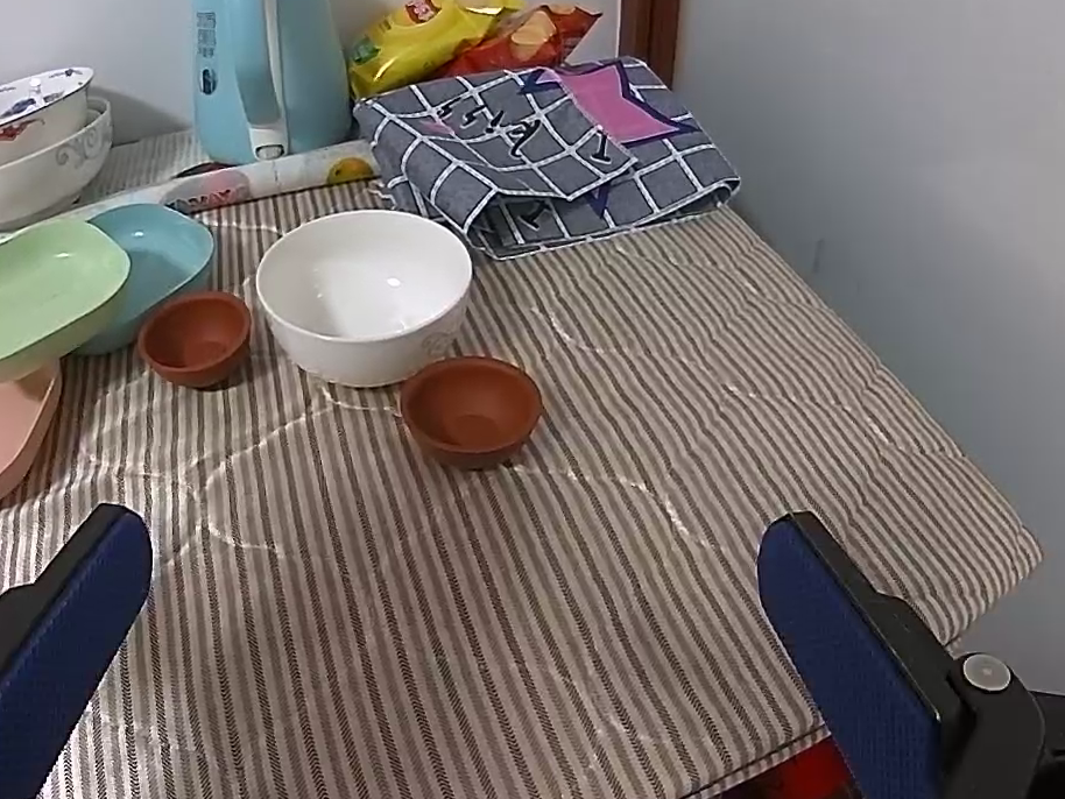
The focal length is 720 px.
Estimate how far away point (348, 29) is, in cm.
71.4
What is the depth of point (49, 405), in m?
0.366
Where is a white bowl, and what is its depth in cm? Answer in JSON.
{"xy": [359, 295], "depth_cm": 44.0}
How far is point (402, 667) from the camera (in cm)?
27.8
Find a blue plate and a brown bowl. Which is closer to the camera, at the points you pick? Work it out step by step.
Blue plate: pixel (171, 253), depth ≈ 50.3 cm
Brown bowl: pixel (470, 410), depth ≈ 38.1 cm
Compare the depths: 38.1 < 50.3
Answer: brown bowl
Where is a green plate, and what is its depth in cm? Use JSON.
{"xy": [29, 299], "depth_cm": 43.2}
